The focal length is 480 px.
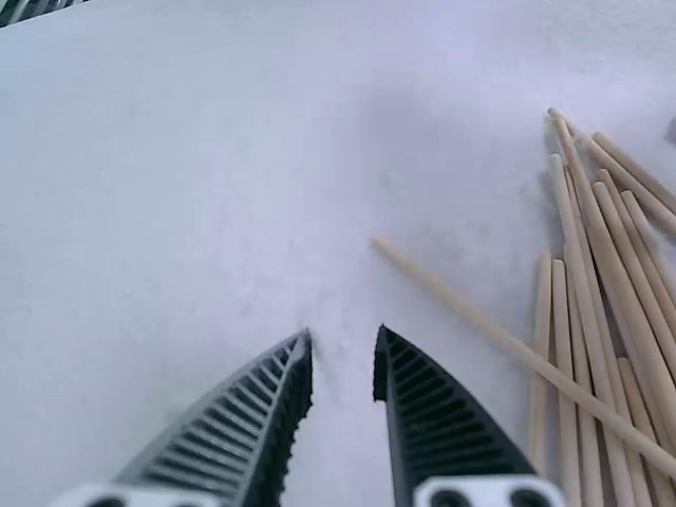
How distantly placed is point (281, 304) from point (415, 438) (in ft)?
0.426

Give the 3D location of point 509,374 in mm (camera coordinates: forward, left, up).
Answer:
(186, -70, -49)

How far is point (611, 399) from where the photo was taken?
0.555 feet

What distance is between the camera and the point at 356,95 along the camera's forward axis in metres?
0.257

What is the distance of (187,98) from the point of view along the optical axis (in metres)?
0.287

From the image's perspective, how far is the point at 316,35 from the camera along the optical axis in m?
0.284

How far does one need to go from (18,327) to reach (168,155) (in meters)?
0.118

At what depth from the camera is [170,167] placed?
0.876 ft

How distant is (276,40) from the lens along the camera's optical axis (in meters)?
0.291

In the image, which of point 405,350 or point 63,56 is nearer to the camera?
point 405,350

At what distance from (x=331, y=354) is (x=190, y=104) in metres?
0.174

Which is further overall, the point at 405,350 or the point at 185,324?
the point at 185,324

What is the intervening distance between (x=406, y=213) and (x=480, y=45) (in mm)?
103

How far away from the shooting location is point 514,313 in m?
0.195

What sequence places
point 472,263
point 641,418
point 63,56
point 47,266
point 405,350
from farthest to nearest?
point 63,56, point 47,266, point 472,263, point 641,418, point 405,350

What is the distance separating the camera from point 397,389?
0.369 ft

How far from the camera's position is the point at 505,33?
0.251 metres

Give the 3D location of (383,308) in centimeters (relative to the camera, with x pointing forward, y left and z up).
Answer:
(20.8, -2.4, -2.6)

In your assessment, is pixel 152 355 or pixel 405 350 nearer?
pixel 405 350

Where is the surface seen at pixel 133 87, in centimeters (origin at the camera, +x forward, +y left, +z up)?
(30.4, 12.3, 10.2)

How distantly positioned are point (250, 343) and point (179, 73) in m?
0.183

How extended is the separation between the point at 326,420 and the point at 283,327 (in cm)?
4.4

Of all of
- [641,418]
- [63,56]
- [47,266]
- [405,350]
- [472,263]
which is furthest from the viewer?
[63,56]
